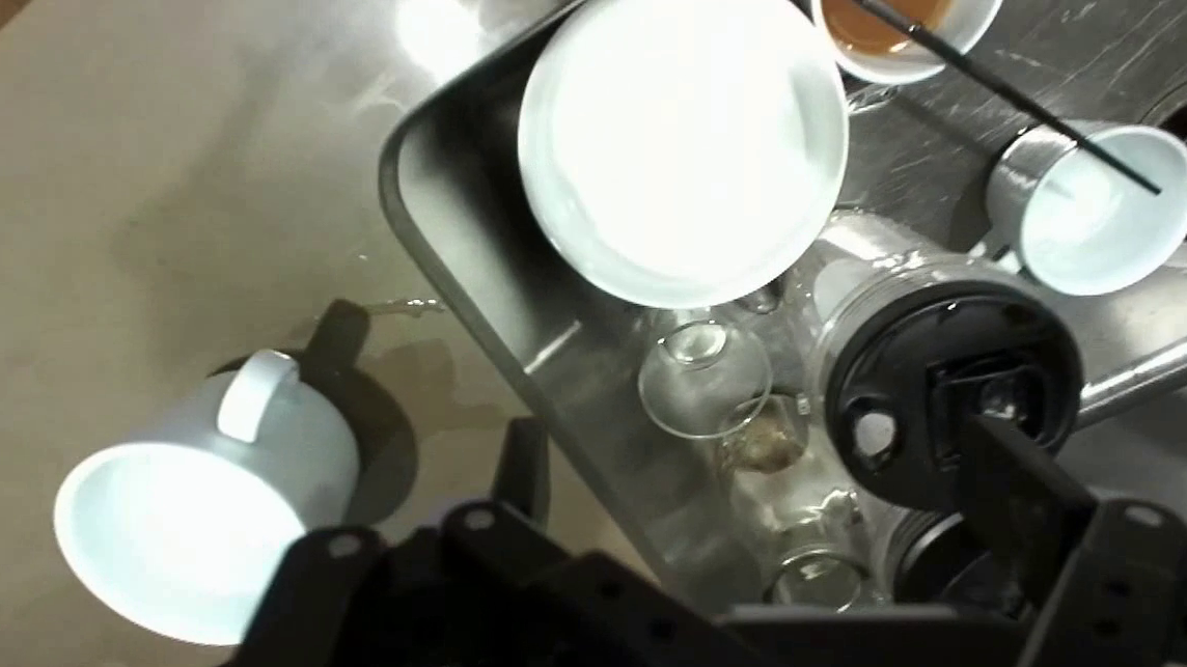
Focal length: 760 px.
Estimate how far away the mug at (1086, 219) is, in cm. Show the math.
True size ~ 8.8 cm
Opposite edges: (1069, 293), (1110, 123)
Size in the image = sqrt((1110 - 1069)**2 + (293 - 123)**2) = 175 px
Distance from the camera = focal length * true size / size in the image = 760 * 8.8 / 175 = 38.2 cm
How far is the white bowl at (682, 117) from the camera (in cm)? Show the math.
True size ~ 16.1 cm
Opposite edges: (518, 154), (846, 154)
Size in the image = 846 - 518 = 328 px
Distance from the camera = focal length * true size / size in the image = 760 * 16.1 / 328 = 37.3 cm
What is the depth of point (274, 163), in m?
0.273
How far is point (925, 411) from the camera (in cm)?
28.9
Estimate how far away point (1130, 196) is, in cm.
39.3
